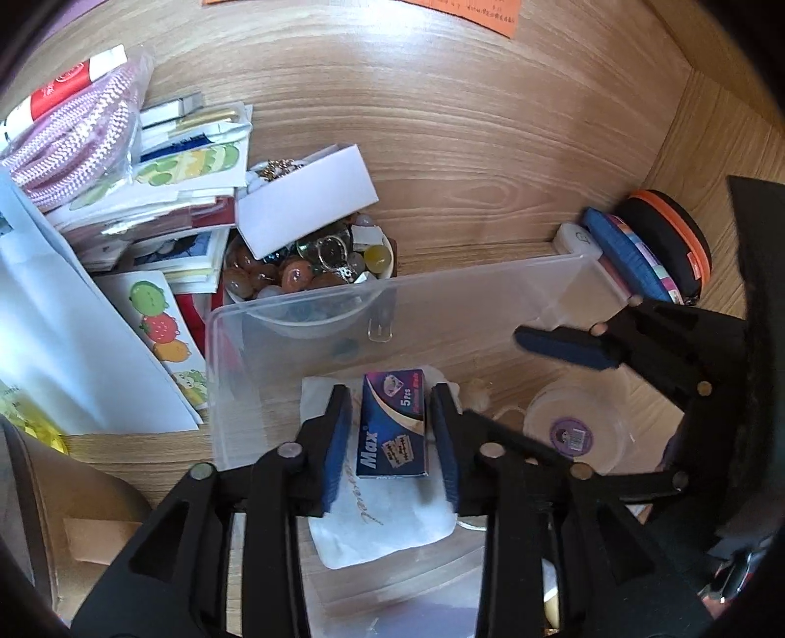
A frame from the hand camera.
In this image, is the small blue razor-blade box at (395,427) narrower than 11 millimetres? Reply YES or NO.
NO.

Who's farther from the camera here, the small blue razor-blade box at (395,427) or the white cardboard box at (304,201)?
The white cardboard box.

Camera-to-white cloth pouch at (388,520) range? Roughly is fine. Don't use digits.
One hundred five millimetres.

